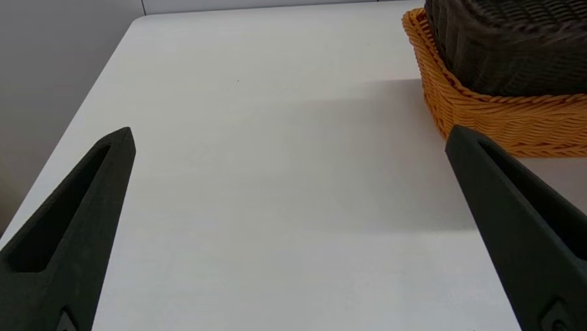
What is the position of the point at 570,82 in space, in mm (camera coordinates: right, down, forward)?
(221, -67, 345)

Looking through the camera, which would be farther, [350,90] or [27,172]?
[27,172]

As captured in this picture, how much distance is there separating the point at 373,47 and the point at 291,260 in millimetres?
369

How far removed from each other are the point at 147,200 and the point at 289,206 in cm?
13.3

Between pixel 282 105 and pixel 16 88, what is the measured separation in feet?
2.14

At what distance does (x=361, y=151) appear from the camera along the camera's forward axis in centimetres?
42.7

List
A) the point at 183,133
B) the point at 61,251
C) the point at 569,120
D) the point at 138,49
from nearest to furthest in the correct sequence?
the point at 61,251 < the point at 569,120 < the point at 183,133 < the point at 138,49

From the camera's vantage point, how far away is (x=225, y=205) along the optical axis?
14.77 inches

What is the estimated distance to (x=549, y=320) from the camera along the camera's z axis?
3.15 inches

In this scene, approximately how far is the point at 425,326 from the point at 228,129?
275 millimetres

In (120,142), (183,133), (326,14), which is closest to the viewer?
(120,142)

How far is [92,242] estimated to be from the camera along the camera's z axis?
8.6cm

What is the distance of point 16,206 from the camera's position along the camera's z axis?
3.643ft

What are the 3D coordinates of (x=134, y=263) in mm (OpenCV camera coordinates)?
(-129, 79, 329)

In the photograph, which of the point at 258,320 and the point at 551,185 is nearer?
the point at 258,320

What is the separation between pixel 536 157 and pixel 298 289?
0.864 feet

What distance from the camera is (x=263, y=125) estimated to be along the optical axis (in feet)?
1.52

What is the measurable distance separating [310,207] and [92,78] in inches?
24.96

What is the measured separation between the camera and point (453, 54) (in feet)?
1.17

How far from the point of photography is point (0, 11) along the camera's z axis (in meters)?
0.70

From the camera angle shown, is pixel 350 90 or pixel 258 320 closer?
pixel 258 320

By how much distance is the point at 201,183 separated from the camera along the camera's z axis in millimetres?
395

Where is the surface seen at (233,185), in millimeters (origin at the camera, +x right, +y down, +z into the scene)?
(-58, 19, 394)
